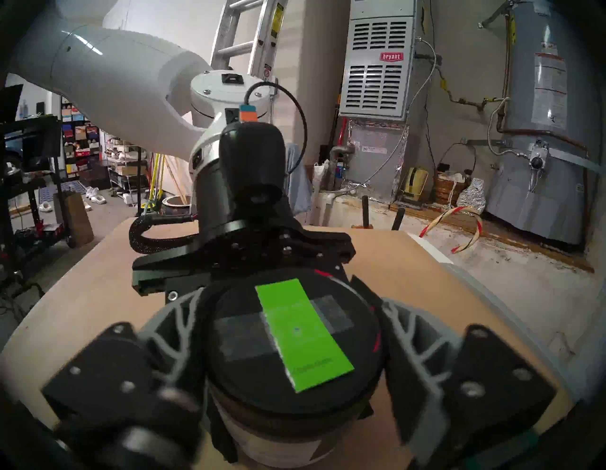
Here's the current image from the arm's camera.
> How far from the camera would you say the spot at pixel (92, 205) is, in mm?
2512 millimeters.
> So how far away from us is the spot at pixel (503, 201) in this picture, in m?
1.051 meters.
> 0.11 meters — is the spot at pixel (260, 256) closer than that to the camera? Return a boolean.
False
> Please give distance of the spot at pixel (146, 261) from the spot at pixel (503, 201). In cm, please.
148.5 centimeters.
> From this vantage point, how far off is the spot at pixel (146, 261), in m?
0.130 meters.
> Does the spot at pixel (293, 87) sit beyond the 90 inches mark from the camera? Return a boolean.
False
